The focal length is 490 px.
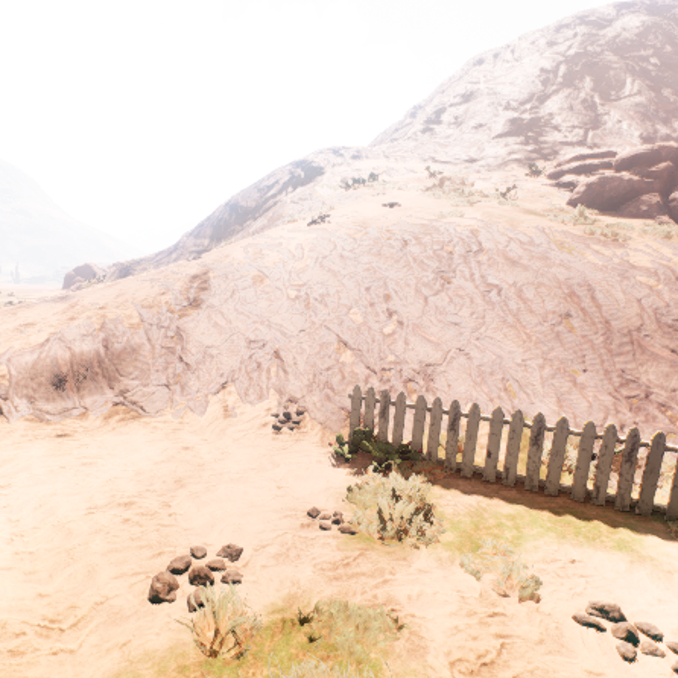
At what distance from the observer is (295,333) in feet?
32.2

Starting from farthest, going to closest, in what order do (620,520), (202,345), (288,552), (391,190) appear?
(391,190), (202,345), (620,520), (288,552)

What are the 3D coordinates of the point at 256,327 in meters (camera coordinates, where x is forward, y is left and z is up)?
(9.89, 1.73, 0.21)

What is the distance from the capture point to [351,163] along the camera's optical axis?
28655 mm

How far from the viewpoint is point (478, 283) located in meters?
11.2

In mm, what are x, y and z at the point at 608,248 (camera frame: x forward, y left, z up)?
(12663, -6458, 2130)

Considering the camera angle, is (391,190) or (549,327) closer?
(549,327)

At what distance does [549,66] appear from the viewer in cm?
3413

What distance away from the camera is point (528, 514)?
5685mm

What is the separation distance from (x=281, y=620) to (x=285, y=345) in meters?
6.43

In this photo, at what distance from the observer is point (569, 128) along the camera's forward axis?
29173 millimetres

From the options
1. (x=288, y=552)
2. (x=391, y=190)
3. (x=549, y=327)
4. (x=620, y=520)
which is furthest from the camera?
(x=391, y=190)

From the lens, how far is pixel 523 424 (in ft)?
21.2

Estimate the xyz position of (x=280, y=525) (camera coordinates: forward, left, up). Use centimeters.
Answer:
(483, 61, -192)

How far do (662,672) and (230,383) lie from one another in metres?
6.88

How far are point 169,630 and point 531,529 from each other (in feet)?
12.8

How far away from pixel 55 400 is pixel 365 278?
6941 millimetres

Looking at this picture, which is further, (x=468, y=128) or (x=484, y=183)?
(x=468, y=128)

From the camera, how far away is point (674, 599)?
4254 mm

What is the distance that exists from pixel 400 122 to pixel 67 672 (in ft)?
142

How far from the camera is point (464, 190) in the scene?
19.5 m

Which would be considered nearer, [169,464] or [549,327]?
[169,464]

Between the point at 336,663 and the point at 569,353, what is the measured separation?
26.8ft
